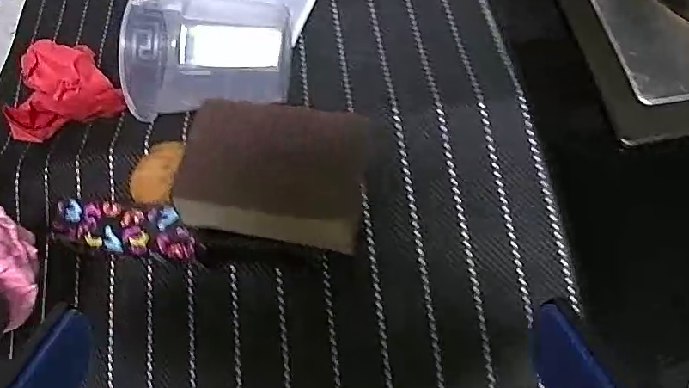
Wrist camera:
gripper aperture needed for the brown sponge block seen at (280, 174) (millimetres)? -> 69 millimeters
